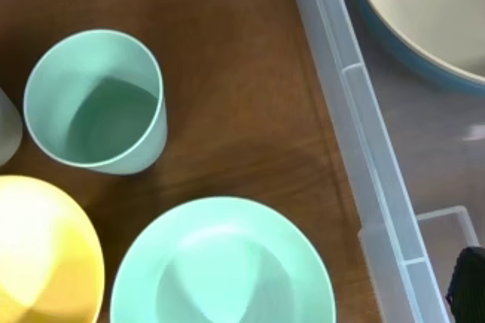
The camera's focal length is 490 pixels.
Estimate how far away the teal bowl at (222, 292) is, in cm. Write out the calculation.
True size ≈ 12.0 cm
Edge pixels: (115, 285), (331, 285)
Apparent size = 331 - 115 = 216 px
Distance from the camera = focal length · true size / apparent size = 490 · 12.0 / 216 = 27.2 cm
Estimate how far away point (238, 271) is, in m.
0.305
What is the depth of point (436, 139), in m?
0.329
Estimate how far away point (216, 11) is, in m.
0.369
